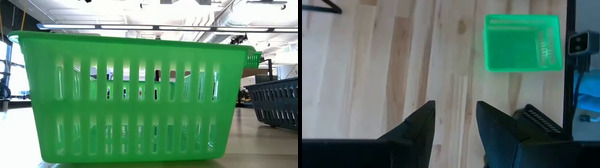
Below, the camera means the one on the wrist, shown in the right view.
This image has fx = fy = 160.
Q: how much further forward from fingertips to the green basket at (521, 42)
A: 0.277 m from the fingertips.
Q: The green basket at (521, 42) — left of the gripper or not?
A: No.
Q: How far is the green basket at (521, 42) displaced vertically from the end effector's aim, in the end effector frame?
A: That's 0.014 m up, gripper frame.
